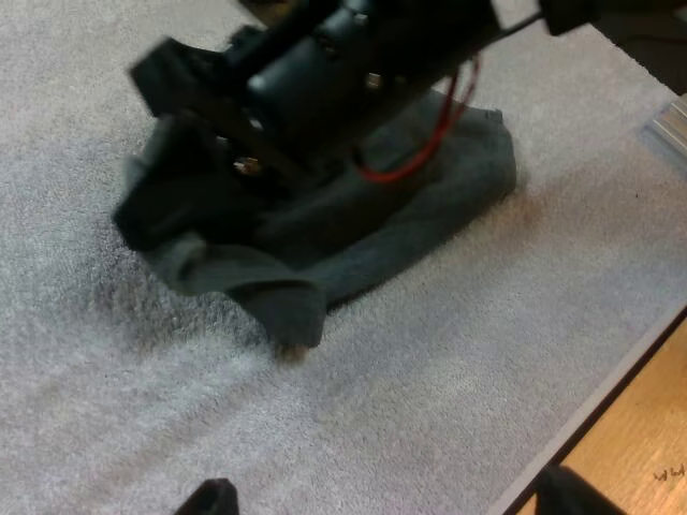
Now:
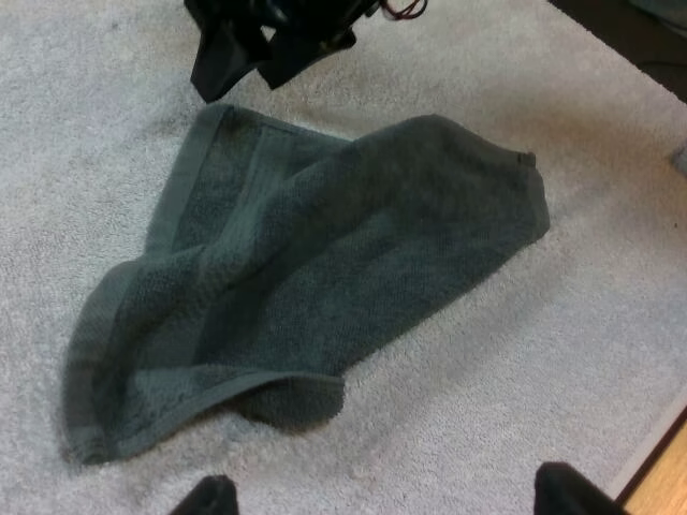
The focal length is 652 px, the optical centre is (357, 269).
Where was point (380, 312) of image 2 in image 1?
[348, 271]
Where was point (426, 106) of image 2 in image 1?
hidden
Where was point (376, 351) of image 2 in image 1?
[343, 307]
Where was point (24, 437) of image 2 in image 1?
[8, 378]
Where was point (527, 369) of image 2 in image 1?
[485, 327]
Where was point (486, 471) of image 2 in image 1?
[441, 419]
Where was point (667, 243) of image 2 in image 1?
[626, 212]
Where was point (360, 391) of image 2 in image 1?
[326, 343]
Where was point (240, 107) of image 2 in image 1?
hidden
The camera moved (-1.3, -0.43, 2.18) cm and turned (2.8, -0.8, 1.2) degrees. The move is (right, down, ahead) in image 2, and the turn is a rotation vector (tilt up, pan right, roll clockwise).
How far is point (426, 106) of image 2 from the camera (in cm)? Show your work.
In image 1: hidden, so can't triangulate
Depth by eye ≈ 49.4 cm
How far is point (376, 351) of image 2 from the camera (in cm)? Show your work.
In image 1: (343, 307)
Lens distortion: small
With the camera's turn undone = (343, 307) rotated by (-2.8, 0.8, -1.2) degrees = (353, 339)
Shift in x = 353 - 376 = -23 px
Pixels from centre = 353 - 357 = -4 px
Depth = (focal length × move right - pixels from centre × move ahead) / shift = (652 × (-1.3) - (-4) × 2.18) / (-23) = (-847.6 - (-8.72)) / (-23) = -838.88 / (-23) = 36.5 cm
